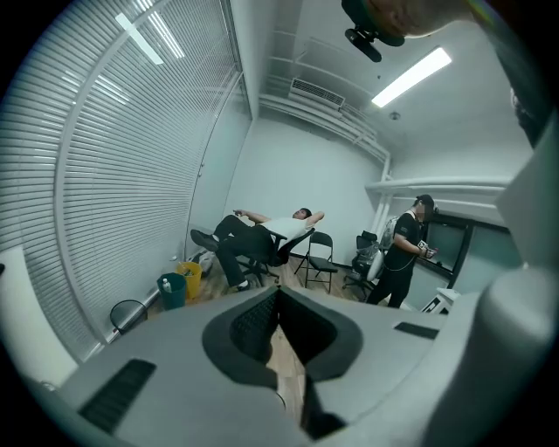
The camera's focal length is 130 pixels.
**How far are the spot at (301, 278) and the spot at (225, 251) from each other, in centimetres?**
128.5 cm

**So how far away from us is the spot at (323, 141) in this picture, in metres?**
2.276 m

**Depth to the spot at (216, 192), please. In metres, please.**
1.631 m

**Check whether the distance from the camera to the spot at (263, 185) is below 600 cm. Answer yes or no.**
yes

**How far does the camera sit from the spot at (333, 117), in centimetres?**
182.0 cm

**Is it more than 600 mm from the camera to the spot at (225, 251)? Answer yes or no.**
yes

